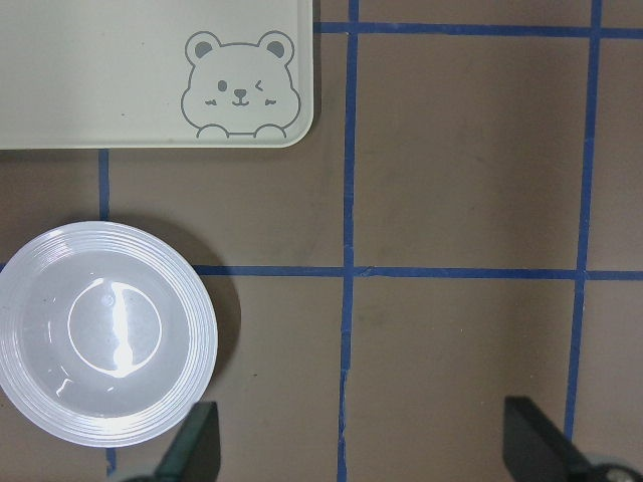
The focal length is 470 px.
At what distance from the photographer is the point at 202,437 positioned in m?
0.13

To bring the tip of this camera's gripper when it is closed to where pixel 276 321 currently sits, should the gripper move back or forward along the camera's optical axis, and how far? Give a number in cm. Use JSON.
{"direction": "forward", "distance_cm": 32.3}

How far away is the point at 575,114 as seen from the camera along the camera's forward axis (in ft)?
1.51

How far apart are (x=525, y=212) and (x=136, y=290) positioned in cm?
40.1

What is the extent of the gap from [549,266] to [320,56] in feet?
1.02

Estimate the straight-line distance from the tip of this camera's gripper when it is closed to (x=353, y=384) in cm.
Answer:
34.4

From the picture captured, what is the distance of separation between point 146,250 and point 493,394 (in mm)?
383

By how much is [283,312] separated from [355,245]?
101mm

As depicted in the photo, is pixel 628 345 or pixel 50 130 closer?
pixel 50 130

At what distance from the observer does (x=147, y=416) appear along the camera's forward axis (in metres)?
0.47

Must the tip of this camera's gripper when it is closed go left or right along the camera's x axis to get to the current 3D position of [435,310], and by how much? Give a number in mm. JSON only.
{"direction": "right", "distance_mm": 104}

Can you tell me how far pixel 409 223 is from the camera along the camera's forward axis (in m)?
0.47

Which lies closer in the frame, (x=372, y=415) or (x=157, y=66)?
(x=157, y=66)

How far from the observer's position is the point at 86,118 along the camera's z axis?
1.497ft

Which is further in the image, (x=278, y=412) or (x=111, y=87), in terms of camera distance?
(x=278, y=412)

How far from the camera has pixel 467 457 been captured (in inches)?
19.71

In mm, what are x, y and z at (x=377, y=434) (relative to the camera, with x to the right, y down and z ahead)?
(57, 206, 497)

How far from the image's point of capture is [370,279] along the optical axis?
0.48 meters

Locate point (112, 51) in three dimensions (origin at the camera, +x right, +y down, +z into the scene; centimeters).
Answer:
(-20.4, -18.3, 45.0)

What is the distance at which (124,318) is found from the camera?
476mm

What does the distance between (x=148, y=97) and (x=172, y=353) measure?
0.26 m

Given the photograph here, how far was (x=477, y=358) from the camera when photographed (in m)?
0.49

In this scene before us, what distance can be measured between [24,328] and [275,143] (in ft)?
1.00

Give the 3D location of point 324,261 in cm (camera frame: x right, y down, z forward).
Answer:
(0.0, 2.1, 47.6)

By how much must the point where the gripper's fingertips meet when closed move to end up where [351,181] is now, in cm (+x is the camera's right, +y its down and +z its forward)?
(1.6, -11.8, 30.7)
